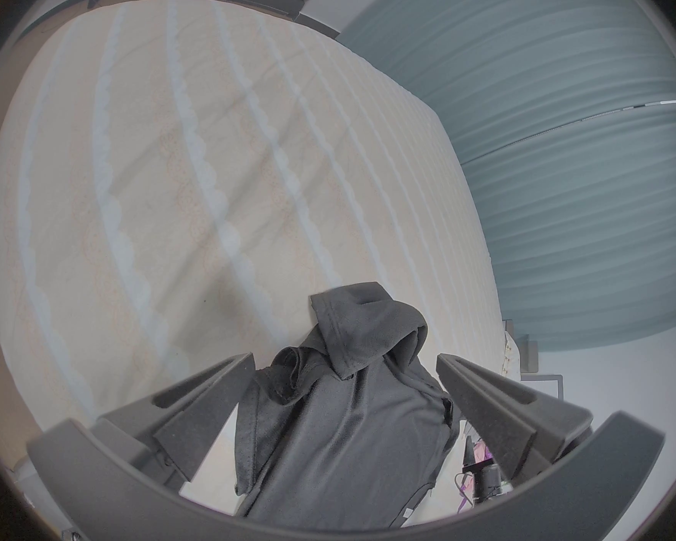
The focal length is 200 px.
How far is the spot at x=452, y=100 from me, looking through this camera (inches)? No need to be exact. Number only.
37
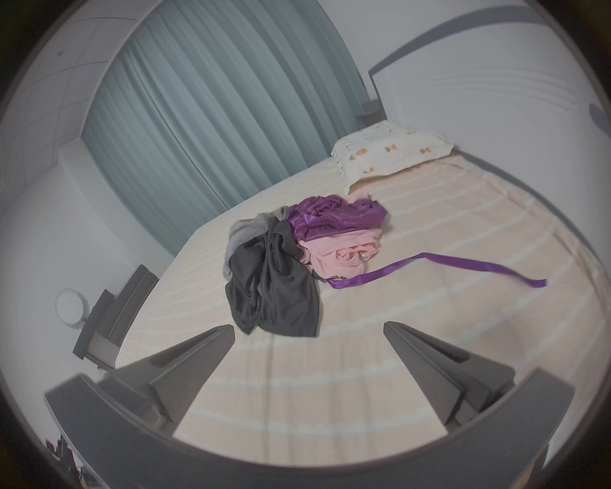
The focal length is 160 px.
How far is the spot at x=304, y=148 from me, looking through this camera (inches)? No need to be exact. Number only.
52
